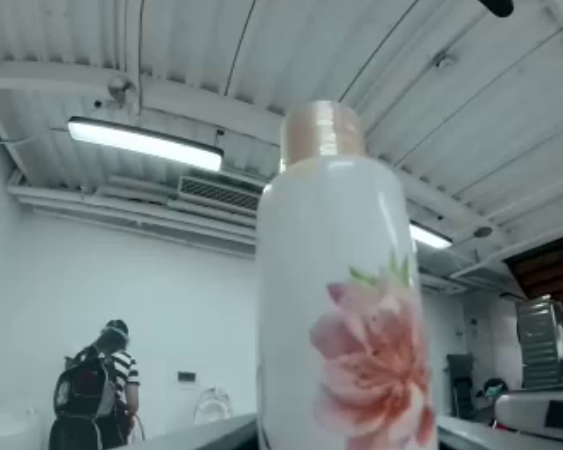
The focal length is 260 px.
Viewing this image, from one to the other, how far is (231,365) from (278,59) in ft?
9.38

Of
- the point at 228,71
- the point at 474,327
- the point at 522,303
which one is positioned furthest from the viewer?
the point at 474,327

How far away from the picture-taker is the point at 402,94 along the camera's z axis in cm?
168.9

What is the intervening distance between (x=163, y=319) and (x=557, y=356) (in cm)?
467.2

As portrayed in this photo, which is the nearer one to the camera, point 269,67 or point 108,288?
point 269,67

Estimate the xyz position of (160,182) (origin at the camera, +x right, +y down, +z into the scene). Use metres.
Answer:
(-1.335, -0.497, 2.902)

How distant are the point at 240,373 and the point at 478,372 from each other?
4.55 m

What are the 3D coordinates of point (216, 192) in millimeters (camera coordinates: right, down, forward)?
(-630, -322, 2611)

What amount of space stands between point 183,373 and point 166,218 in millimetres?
1648

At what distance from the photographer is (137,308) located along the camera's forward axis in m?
2.67

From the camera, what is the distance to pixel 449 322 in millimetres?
3851

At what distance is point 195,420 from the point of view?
205.0 cm

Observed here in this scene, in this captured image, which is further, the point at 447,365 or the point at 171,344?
the point at 447,365

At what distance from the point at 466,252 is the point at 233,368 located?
3.62 m

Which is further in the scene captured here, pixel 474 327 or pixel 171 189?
pixel 474 327

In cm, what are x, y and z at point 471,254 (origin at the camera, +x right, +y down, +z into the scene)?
(282.9, 32.5, 324.1)

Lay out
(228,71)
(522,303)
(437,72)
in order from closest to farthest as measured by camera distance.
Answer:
(437,72), (228,71), (522,303)

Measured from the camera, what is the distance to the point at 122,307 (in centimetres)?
262.8

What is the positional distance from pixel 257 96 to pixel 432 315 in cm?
415.3

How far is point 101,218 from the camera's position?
2940mm

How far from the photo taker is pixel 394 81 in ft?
5.29

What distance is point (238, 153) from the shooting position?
2.43m

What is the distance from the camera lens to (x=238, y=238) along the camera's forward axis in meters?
3.02
